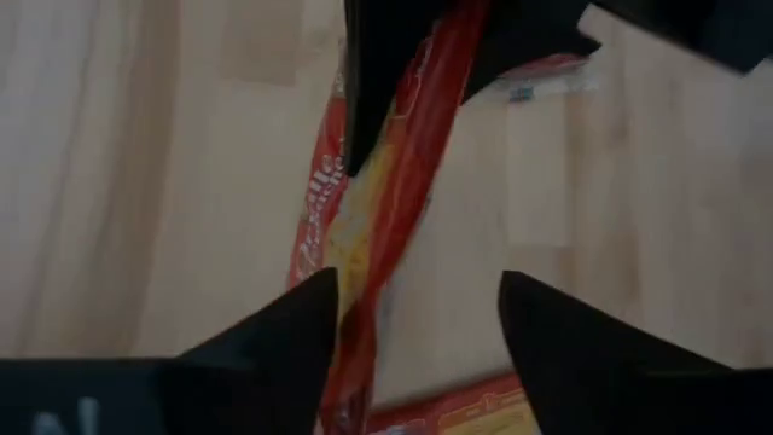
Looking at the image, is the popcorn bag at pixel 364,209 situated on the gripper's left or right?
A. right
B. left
B.

